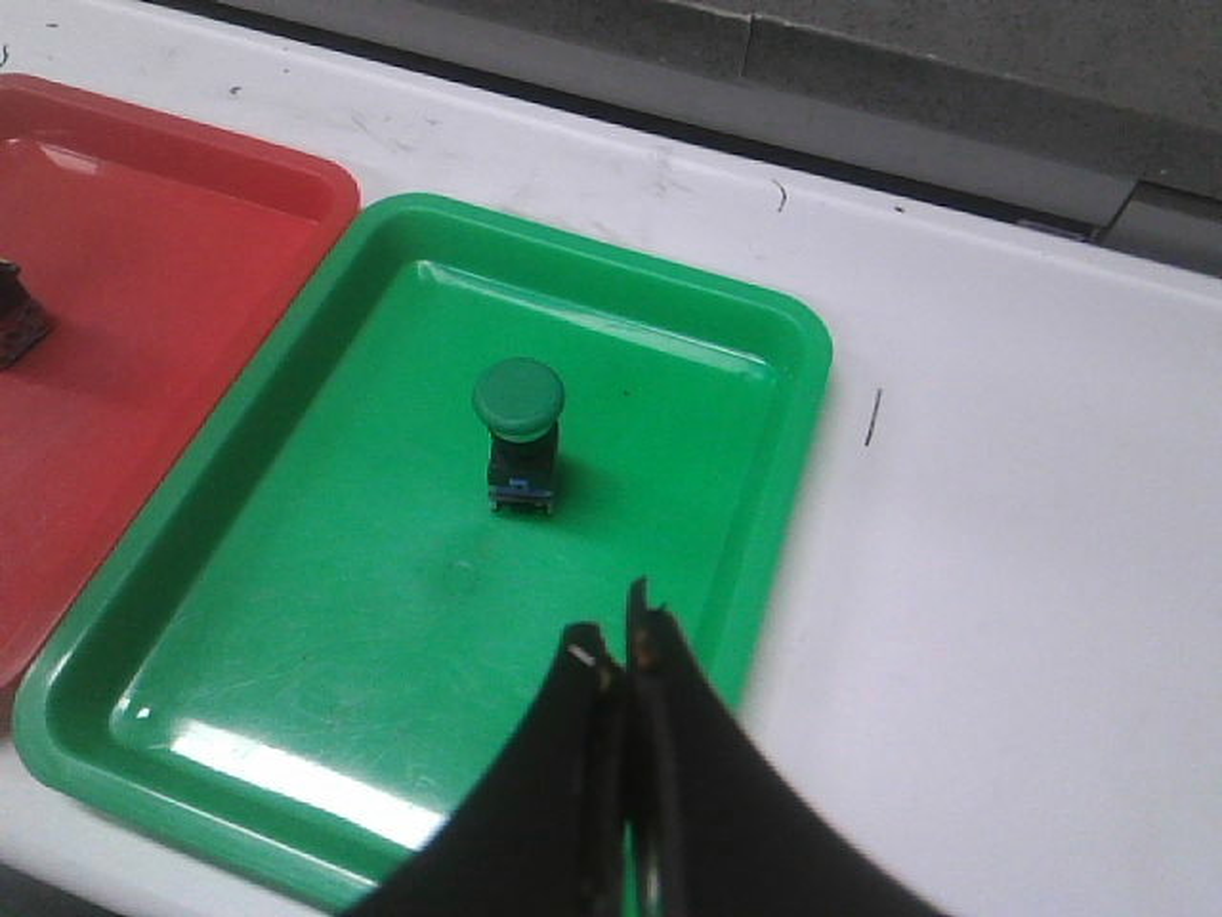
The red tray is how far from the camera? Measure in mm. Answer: Approx. 518 mm.
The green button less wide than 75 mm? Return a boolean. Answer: True
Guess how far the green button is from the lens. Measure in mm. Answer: Approx. 383 mm.
